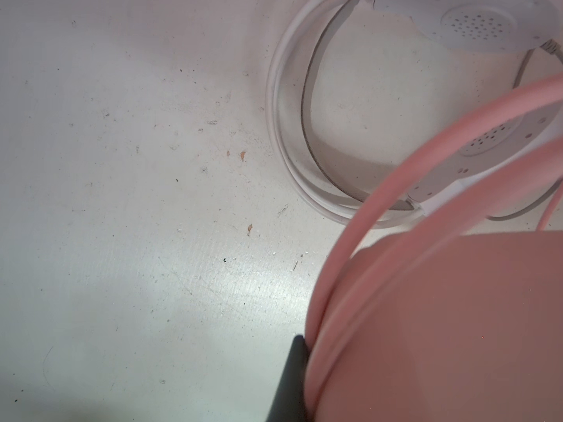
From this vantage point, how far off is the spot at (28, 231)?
9.4 inches
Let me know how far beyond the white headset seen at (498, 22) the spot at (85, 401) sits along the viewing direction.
4.3 inches
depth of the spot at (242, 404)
11.4 inches
